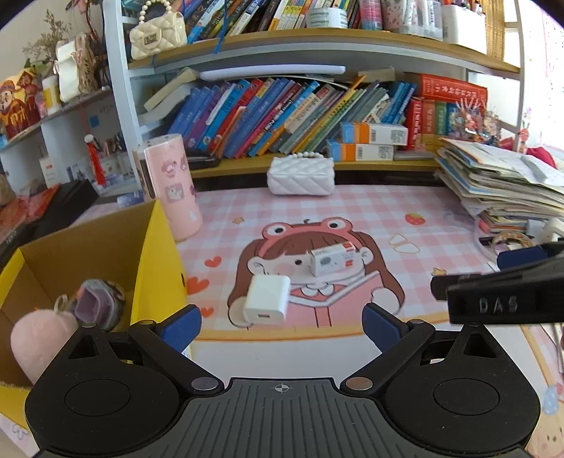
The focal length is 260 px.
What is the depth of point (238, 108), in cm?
52.5
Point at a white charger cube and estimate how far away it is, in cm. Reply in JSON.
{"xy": [267, 299], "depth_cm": 26.0}
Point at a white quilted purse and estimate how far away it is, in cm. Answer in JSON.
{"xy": [300, 174], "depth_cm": 45.4}
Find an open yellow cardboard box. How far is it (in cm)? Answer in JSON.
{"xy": [155, 253], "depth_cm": 21.0}
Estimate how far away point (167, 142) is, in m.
0.32
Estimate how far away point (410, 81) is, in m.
0.52
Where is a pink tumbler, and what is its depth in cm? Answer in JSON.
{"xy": [173, 186], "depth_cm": 35.5}
